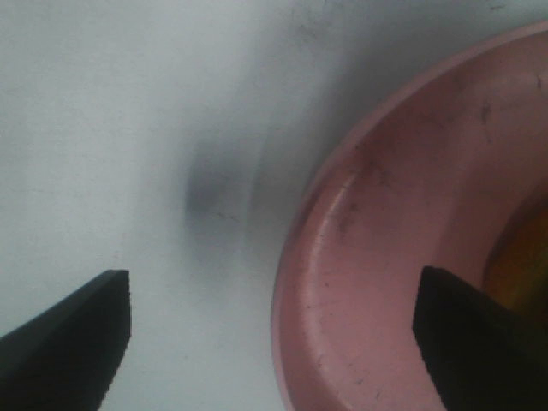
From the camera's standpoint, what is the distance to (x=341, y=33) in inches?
6.13

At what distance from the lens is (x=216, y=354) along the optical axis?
18.6cm

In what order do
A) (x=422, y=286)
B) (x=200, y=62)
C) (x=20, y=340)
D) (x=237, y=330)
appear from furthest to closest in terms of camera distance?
(x=237, y=330)
(x=200, y=62)
(x=422, y=286)
(x=20, y=340)

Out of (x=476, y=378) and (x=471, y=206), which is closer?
(x=476, y=378)

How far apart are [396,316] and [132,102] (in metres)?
0.139

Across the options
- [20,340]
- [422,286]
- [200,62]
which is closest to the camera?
[20,340]

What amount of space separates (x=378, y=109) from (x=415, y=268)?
2.71 inches

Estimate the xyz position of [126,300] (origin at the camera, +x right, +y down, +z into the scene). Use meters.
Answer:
(-0.040, 0.030, 0.115)

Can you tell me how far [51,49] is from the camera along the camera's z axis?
0.479 feet

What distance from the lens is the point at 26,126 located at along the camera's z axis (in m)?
0.152

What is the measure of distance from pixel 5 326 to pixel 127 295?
0.091m

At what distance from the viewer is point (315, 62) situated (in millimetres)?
157

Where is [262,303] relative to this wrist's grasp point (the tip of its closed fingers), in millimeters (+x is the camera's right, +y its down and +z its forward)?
(-5, 17, 61)

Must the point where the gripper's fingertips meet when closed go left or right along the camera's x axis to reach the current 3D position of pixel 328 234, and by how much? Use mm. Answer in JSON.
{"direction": "right", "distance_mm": 21}

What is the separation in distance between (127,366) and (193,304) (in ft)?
0.129

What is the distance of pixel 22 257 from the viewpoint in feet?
0.538

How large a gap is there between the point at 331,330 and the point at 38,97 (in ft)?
0.473

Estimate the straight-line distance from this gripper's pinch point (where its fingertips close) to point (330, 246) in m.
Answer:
0.056

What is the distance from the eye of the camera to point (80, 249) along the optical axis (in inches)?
6.53

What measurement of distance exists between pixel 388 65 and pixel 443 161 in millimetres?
43

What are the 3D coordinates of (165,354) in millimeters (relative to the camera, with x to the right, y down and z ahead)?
(-46, 70, 183)

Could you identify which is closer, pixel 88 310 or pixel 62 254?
pixel 88 310

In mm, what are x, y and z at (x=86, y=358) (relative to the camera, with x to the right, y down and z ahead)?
(-40, 37, 93)

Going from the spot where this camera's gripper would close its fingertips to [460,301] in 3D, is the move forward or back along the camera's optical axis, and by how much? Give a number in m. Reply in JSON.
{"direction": "back", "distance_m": 0.023}

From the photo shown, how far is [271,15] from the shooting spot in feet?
0.496

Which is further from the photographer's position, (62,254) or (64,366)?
(62,254)

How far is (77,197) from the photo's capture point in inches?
6.31
